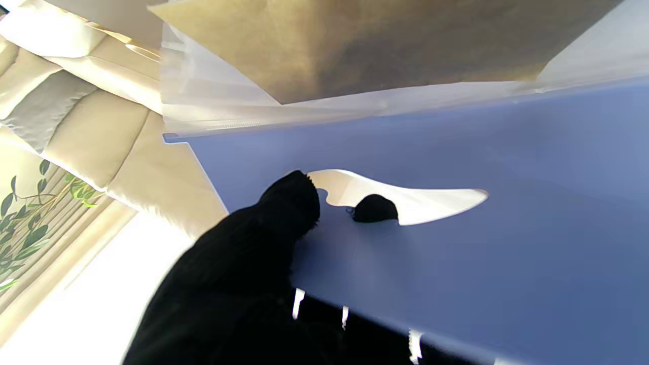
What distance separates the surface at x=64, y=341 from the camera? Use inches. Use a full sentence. The distance from the camera to the surface at x=64, y=341 is 15.8 inches.
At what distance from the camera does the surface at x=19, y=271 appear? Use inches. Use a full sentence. Looking through the camera, the surface at x=19, y=271 is about 19.3 inches away.
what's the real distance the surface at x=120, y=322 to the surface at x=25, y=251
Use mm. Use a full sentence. Going straight from the surface at x=120, y=322 to the surface at x=25, y=251 covers 300 millimeters.
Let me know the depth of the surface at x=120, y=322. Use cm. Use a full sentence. The surface at x=120, y=322 lies at roughly 40.3 centimeters from the camera.
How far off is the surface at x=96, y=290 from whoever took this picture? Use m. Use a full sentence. Seen from the camera, the surface at x=96, y=290 lies at a depth of 0.436 meters.
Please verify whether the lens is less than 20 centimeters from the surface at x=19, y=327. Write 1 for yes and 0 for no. 0
